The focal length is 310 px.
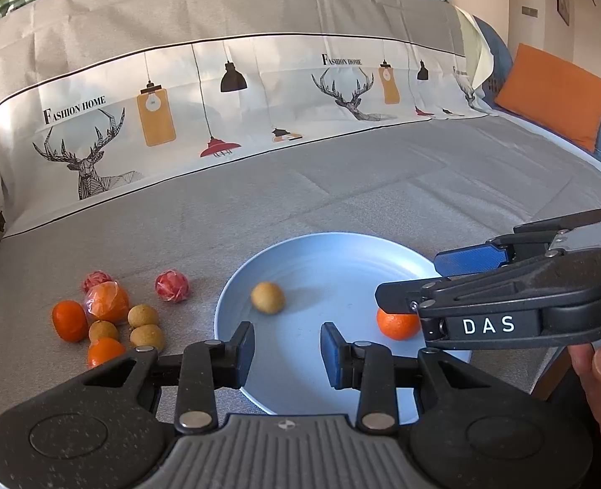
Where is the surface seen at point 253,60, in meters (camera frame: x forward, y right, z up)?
(0.572, -0.095, 0.387)

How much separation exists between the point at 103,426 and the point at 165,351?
0.630 feet

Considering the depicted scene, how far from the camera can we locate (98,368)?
7.1 centimetres

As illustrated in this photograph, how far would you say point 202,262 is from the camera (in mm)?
314

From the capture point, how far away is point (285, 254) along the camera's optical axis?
0.291 m

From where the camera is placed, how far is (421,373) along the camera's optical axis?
0.280 feet

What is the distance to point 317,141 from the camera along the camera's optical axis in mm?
582

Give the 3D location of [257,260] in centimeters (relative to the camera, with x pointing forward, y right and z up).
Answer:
(27.6, -3.8, -1.4)

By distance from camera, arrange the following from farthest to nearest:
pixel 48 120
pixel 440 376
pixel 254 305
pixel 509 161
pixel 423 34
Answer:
pixel 423 34 → pixel 509 161 → pixel 48 120 → pixel 254 305 → pixel 440 376

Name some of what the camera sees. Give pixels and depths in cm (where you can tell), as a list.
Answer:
- plate (340,251): 30.2 cm
- tan fruit (268,297): 24.8 cm
- orange cushion (553,94)
- grey sofa cover (340,184): 44.5 cm

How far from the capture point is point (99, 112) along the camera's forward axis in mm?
453

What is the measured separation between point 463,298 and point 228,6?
68.3 cm

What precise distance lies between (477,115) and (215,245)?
0.998 metres

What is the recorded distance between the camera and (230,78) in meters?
0.560

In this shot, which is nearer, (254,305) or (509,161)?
(254,305)

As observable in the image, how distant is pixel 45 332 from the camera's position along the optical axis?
220mm

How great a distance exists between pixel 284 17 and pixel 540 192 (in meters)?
0.647
